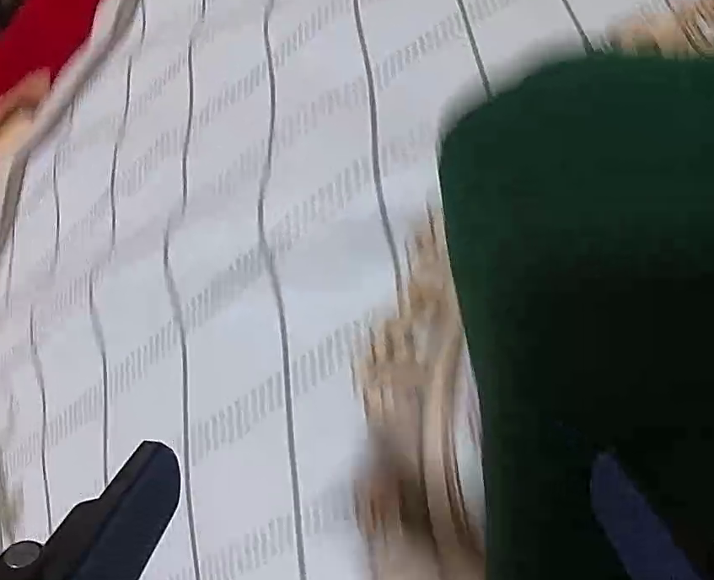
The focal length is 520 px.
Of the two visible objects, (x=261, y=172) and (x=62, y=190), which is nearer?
(x=261, y=172)

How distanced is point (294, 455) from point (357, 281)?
0.078 m

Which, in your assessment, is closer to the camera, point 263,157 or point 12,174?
point 263,157

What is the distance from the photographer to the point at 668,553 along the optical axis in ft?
0.214

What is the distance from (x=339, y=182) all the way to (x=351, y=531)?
148 millimetres

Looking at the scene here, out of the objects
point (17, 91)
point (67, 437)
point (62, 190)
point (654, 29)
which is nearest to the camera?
point (654, 29)

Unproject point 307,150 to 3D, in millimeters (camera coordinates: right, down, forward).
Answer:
(-24, -66, 240)

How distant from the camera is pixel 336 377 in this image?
212 millimetres

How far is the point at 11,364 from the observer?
0.881 ft

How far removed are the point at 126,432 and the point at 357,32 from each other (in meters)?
0.240

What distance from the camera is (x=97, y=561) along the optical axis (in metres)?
0.070

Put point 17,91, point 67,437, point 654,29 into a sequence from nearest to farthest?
point 654,29 < point 67,437 < point 17,91

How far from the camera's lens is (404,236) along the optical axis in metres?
0.214

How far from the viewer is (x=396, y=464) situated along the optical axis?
0.637ft

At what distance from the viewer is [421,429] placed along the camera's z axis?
7.71 inches

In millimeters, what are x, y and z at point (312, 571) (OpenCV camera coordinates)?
(-19, 115, 189)

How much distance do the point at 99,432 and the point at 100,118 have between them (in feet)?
0.674

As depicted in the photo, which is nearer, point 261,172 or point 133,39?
point 261,172

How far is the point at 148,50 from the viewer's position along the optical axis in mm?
315

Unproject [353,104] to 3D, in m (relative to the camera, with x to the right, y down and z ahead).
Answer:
(-0.002, -0.089, 0.240)

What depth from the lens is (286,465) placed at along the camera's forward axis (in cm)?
20.7

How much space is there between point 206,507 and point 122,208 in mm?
173

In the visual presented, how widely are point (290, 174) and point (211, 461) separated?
13.7 centimetres
